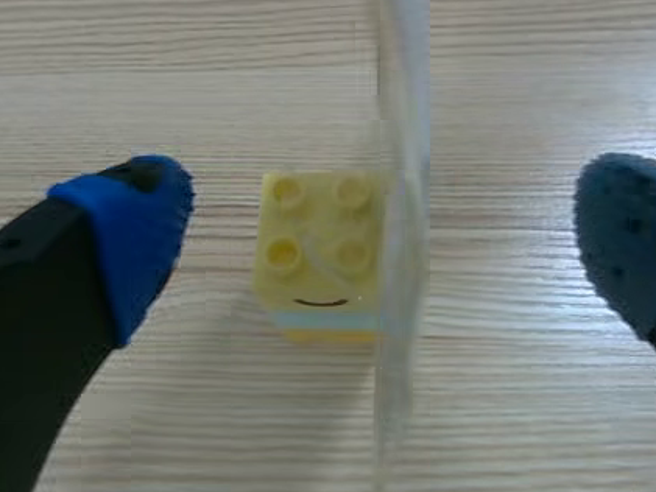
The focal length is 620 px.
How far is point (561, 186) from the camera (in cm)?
22.2
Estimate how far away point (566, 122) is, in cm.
23.4
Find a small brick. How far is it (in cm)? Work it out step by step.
Position in the image: (318, 256)
Endpoints: (256, 252), (381, 257)
Size in the image = √((381 − 256)² + (257 − 252)²) = 125 px
True size ≈ 3.4 cm
Depth = focal length × true size / size in the image = 620 × 3.4 / 125 = 16.9 cm
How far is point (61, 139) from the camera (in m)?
0.27
